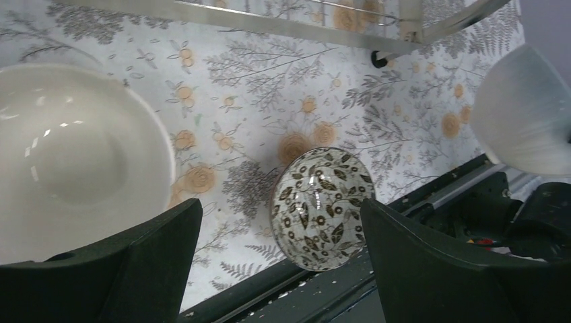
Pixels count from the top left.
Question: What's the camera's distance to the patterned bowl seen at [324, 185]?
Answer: It's roughly 32.0 cm from the lens.

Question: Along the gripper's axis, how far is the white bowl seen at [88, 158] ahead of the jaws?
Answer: I'd say 6.2 cm.

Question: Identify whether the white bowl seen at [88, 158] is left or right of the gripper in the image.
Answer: Easy: left.

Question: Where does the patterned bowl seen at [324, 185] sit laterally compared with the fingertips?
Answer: 4.3 cm right, more or less.

